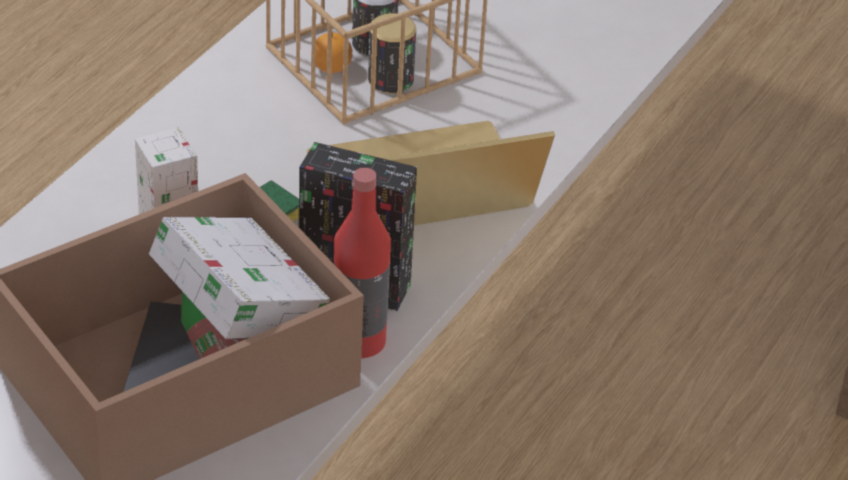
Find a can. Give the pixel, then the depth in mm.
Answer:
[391,55], 3504 mm

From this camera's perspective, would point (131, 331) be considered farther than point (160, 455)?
Yes

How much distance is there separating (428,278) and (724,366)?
1106 millimetres

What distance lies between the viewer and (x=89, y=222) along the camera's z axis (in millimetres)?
3293

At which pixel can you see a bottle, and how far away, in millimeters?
[366,260], 2982 millimeters

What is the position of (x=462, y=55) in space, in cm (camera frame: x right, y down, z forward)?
(6.3, -30.1, 363.0)

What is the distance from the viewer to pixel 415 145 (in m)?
3.444

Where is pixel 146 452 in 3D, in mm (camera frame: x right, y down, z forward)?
(-359, 275, 2873)

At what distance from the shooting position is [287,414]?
118.20 inches

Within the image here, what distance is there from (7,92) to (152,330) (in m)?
1.758

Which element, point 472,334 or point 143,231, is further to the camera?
point 472,334

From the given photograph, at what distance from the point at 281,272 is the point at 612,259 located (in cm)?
151.1

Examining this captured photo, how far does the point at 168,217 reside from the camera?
9.825 ft

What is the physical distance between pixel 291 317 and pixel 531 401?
1.211 meters

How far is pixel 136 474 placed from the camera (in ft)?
9.473

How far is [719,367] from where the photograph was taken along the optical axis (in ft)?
13.678

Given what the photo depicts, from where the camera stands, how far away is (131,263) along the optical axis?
10.119 ft

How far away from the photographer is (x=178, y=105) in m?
3.513

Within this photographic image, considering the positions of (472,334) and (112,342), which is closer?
(112,342)
